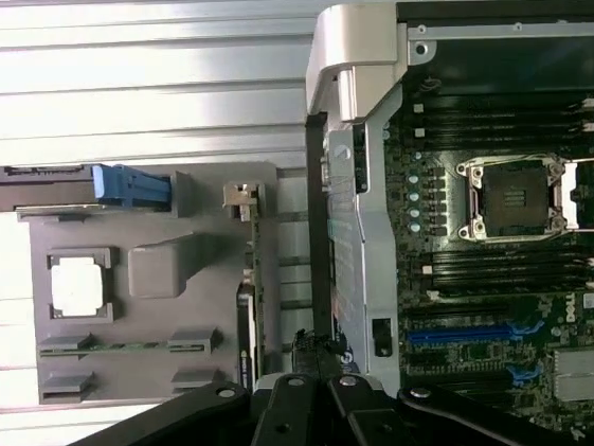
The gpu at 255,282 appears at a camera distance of 0.30 m.
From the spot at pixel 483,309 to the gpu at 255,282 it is 0.20 m.
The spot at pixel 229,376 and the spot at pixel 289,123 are 0.23 m apart.
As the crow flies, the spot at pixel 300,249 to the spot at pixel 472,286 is 0.15 m.
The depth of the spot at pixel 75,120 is 0.37 m.
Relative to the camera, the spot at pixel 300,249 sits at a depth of 0.38 m.
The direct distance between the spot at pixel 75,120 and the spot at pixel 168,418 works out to 0.35 m.
